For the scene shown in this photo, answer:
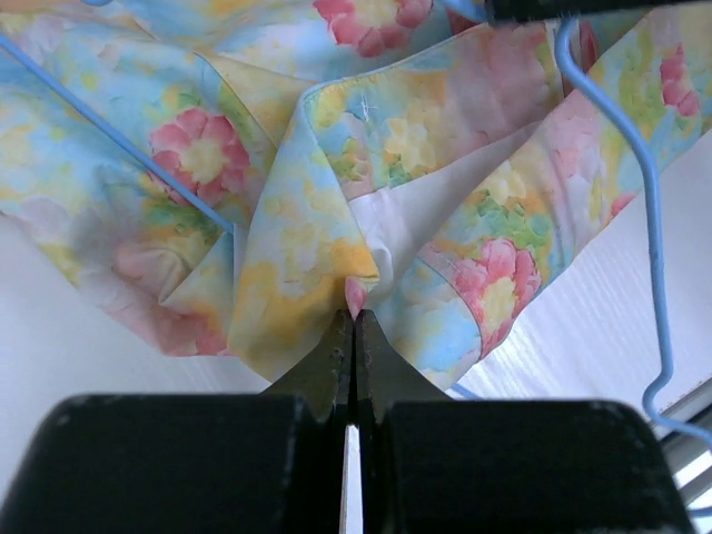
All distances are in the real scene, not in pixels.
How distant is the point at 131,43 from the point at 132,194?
71 mm

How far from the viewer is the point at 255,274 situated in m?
0.157

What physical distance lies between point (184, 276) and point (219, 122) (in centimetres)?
7.6

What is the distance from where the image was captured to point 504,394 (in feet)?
0.800

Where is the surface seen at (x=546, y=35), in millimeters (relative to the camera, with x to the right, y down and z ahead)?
(100, -122, 227)

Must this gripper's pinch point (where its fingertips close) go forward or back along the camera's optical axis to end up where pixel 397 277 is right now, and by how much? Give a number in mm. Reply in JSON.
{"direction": "forward", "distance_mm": 52}

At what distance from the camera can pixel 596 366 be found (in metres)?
0.252

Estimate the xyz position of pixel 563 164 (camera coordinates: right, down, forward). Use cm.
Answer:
(10.2, -5.1, 21.3)

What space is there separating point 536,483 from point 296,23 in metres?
0.241

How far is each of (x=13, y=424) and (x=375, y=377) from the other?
221 millimetres

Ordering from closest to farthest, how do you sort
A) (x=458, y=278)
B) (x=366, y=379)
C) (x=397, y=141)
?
(x=366, y=379)
(x=458, y=278)
(x=397, y=141)

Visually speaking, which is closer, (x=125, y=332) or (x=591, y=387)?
(x=125, y=332)

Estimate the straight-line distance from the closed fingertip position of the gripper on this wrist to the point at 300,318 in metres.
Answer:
0.018

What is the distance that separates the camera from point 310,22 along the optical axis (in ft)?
0.730

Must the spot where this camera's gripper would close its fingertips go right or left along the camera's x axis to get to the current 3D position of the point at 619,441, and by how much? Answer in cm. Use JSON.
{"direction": "right", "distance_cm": 2.1}

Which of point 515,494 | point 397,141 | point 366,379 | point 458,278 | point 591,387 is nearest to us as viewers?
point 515,494

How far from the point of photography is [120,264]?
0.210m

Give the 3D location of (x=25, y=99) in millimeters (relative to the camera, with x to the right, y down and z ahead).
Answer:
(-163, -81, 210)

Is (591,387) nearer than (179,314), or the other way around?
(179,314)

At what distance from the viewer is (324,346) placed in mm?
107

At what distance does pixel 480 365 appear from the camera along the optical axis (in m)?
0.244

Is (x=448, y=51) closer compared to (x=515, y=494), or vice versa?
(x=515, y=494)

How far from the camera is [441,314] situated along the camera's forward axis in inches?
7.06

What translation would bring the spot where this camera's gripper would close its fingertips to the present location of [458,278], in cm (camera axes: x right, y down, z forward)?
(4.6, -1.2, 4.1)

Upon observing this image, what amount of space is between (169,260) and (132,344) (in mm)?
54

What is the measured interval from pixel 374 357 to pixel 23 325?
0.693 feet

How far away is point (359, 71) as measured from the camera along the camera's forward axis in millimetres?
231
